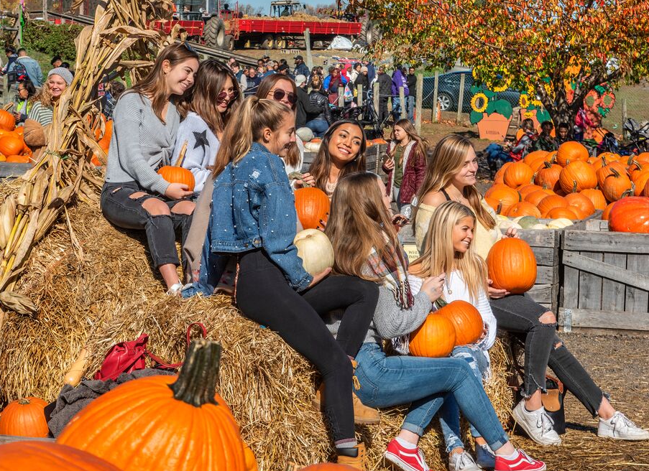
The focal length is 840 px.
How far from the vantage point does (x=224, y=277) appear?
14.9 feet

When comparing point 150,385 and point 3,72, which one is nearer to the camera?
point 150,385

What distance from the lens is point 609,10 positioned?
1422 centimetres

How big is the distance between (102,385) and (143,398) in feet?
5.51

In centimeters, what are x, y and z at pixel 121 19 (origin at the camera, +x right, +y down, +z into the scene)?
(-136, -146, 568)

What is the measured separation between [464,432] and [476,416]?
0.69 metres

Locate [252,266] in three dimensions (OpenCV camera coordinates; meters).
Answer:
(-0.35, 0.15, 4.17)

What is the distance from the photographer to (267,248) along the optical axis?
413 cm

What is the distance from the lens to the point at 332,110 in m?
21.4

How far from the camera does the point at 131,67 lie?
5.90 meters

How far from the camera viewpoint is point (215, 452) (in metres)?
2.25

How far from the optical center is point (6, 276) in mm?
4883

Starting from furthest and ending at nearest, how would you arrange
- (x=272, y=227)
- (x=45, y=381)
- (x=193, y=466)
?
(x=45, y=381) > (x=272, y=227) > (x=193, y=466)

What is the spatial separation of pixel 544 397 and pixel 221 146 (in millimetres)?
2657

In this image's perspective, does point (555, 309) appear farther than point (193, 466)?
Yes

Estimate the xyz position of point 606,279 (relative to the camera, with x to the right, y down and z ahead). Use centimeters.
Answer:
(277, 43, 819)

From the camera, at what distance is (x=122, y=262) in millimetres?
5048

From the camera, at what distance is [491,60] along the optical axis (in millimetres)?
14983

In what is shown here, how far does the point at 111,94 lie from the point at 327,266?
1339 cm

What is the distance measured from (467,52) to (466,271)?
1071cm

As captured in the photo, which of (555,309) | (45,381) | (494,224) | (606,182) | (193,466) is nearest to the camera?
(193,466)

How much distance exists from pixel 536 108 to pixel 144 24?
20.4 m

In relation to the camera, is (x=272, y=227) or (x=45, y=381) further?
(x=45, y=381)
